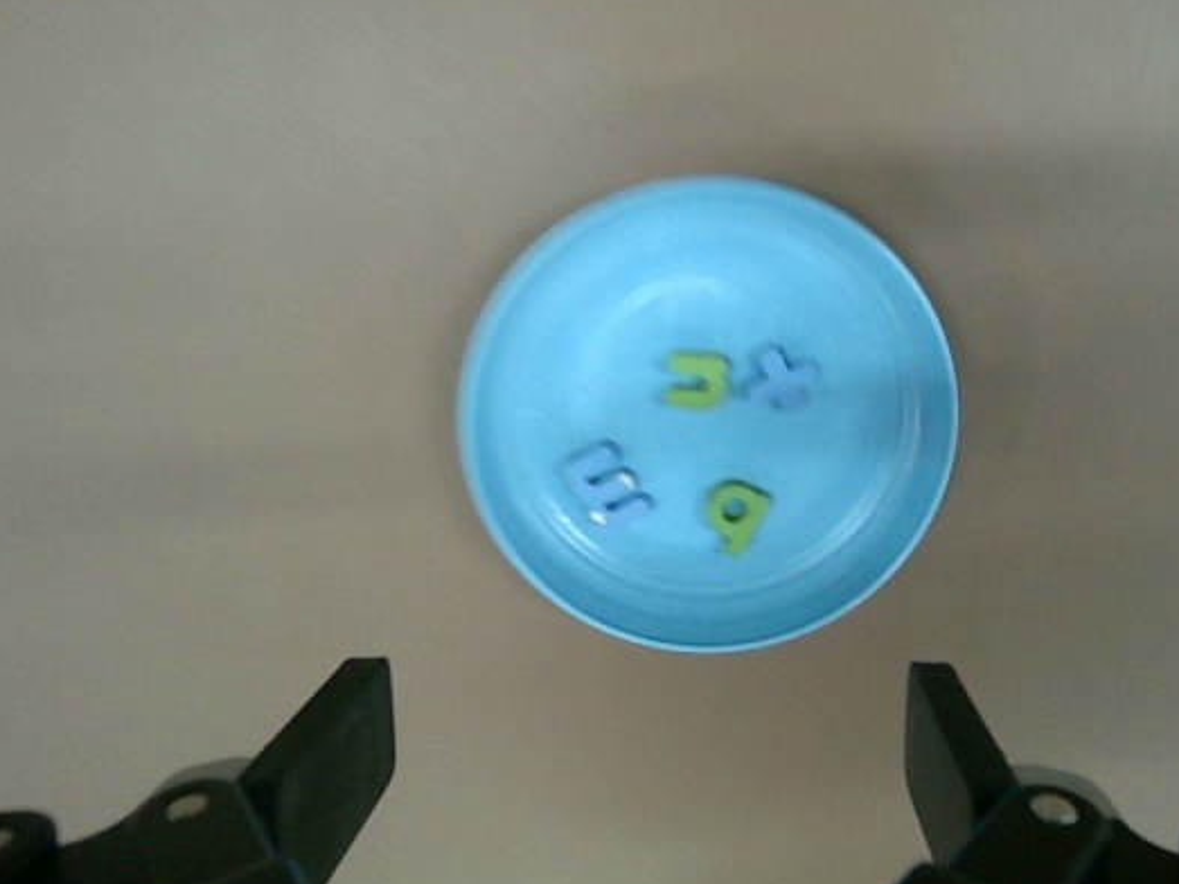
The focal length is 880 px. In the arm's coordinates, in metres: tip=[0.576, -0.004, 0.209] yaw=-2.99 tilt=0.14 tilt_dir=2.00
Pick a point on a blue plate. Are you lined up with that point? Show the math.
Blue plate: at (708, 400)
Going straight down, the gripper lands at: (659, 416)
Gap right in the picture ≈ 0.021 m
Gap up in the picture ≈ 0.008 m
Picture right, in the arm's axes = (cos(yaw), sin(yaw)) = (cos(-2.99), sin(-2.99)) = (-0.989, -0.151)
Picture up, in the arm's axes = (-sin(yaw), cos(yaw)) = (0.151, -0.989)
Move = gap right * picture right + gap up * picture up = 0.021 * (-0.989, -0.151) + 0.008 * (0.151, -0.989) = (-0.020, -0.011) m
Goal = tip + move = (0.576, -0.004) + (-0.020, -0.011) = (0.556, -0.015) m
Length of the move = sqrt((-0.020)^2 + (-0.011)^2) = 0.023 m
Lined up (within 0.02 m)? 0.023 >= 0.02, so no
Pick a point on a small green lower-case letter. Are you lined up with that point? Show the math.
Small green lower-case letter: at (738, 506)
Going straight down, the gripper lands at: (659, 416)
Gap right in the picture ≈ 0.033 m
Gap up in the picture ≈ -0.041 m
Picture right, in the arm's axes = (cos(yaw), sin(yaw)) = (cos(-2.99), sin(-2.99)) = (-0.989, -0.151)
Picture up, in the arm's axes = (-sin(yaw), cos(yaw)) = (0.151, -0.989)
Move = gap right * picture right + gap up * picture up = 0.033 * (-0.989, -0.151) + (-0.041) * (0.151, -0.989) = (-0.039, 0.036) m
Goal = tip + move = (0.576, -0.004) + (-0.039, 0.036) = (0.537, 0.032) m
Length of the move = sqrt((-0.039)^2 + 0.036^2) = 0.053 m
Lined up (within 0.02 m)? 0.053 >= 0.02, so no
